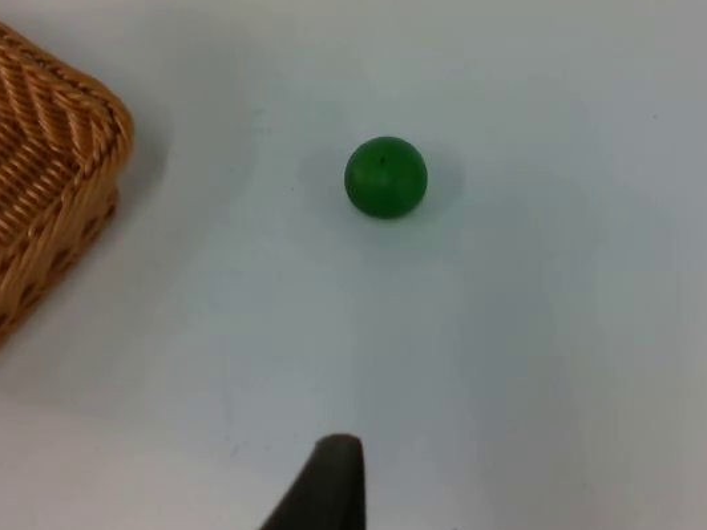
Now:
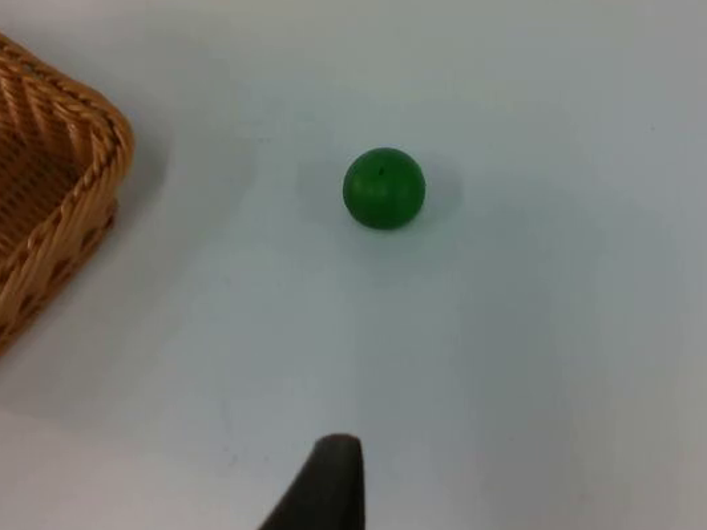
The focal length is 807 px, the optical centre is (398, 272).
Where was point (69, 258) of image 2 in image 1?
[70, 247]
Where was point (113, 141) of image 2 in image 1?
[113, 129]
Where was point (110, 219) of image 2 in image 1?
[112, 208]
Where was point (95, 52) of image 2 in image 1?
[95, 40]
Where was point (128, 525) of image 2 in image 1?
[129, 514]
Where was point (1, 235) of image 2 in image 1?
[2, 224]
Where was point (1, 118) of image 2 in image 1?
[1, 107]
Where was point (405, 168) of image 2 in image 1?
[407, 157]
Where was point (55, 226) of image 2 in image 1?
[55, 215]
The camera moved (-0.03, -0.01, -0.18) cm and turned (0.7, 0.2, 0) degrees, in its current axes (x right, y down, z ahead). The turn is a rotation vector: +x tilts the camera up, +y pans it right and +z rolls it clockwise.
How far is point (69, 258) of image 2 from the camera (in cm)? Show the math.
Same point in image 1: (70, 247)
Lens distortion: small
Without the rotation = (70, 247) rotated by (-0.7, -0.2, 0) degrees = (67, 257)
Disparity in x = 67 − 69 = -2 px, too small to triangulate
Depth by eye ≈ 42.4 cm
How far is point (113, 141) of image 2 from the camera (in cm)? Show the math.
Same point in image 1: (113, 129)
Lens distortion: small
Without the rotation = (113, 129) rotated by (-0.7, -0.2, 0) degrees = (110, 139)
Disparity in x = 110 − 113 = -3 px, too small to triangulate
Depth by eye ≈ 40.6 cm
